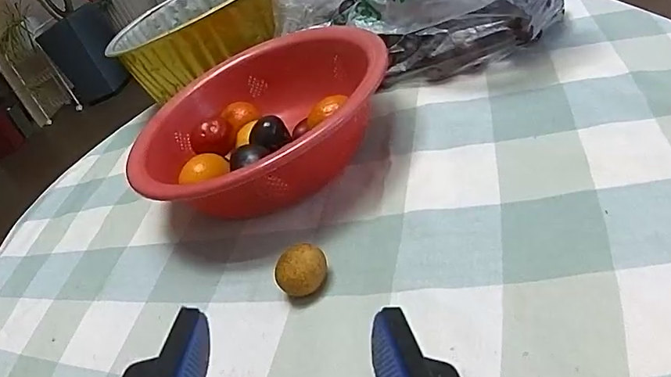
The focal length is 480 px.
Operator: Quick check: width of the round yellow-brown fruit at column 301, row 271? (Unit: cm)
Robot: Around 2.9 cm across.
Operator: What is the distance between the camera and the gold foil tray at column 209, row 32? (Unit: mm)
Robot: Looks like 416 mm.
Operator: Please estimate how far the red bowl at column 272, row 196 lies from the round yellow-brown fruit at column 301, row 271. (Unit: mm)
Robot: I'd say 65 mm.
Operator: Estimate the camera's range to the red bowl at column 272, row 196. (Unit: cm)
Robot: 28.5 cm from the camera.
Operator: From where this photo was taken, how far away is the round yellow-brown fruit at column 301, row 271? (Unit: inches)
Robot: About 9.2 in.
